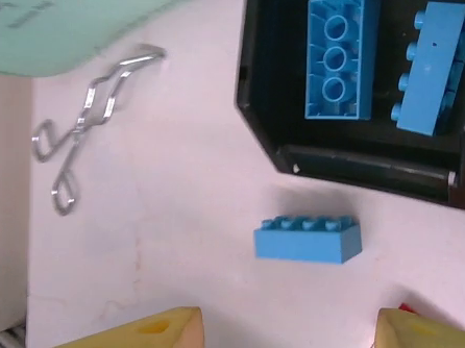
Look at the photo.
**Question:** Along the image's horizontal, which way should someone push the long blue lego seen at (x=446, y=25) to move it toward the small blue lego seen at (x=323, y=239), left or right?
**Answer:** left

**Question:** Suppose the small blue lego seen at (x=323, y=239) and a cup placed at the exact middle of the image trade positions. Which way does the cup travel, left or right?
**Answer:** right

**Question:** Printing this photo line by line beginning at the top, would the long blue lego seen at (x=446, y=25) start printing later than the small blue lego seen at (x=323, y=239)?
**Answer:** no

